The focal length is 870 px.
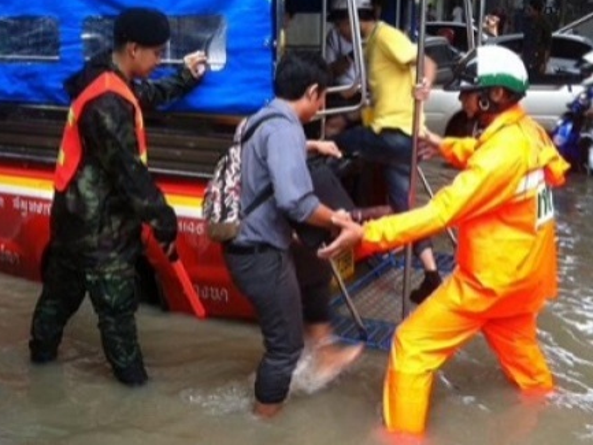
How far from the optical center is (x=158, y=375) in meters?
4.51

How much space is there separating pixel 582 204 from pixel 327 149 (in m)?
5.20

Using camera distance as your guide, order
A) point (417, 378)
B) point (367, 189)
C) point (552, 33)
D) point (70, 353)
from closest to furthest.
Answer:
1. point (417, 378)
2. point (70, 353)
3. point (367, 189)
4. point (552, 33)

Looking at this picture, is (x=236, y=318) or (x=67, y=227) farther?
(x=236, y=318)

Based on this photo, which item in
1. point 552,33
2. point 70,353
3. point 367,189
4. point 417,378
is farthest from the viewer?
point 552,33

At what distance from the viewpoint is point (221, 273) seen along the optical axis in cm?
489

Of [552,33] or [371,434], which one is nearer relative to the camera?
[371,434]

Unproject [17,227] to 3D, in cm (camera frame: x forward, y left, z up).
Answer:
(551, 179, -4)

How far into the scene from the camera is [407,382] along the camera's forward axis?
12.5 ft

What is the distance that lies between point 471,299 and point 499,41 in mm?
8293

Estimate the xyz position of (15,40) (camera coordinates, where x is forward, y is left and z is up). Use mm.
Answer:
(5329, 1755, 1138)

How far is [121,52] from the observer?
401cm

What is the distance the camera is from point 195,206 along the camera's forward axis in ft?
15.9

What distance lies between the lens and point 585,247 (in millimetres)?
7209

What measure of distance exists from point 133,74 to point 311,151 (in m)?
0.97

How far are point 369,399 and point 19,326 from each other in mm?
2215

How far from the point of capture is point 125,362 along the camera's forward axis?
4.27m

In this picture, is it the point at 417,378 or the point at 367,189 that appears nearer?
the point at 417,378

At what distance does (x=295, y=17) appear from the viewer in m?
6.32

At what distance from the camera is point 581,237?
7494mm

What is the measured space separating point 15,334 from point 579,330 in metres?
3.37

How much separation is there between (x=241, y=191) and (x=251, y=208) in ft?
0.31

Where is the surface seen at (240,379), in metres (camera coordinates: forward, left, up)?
(4.47, 0.29, -0.81)
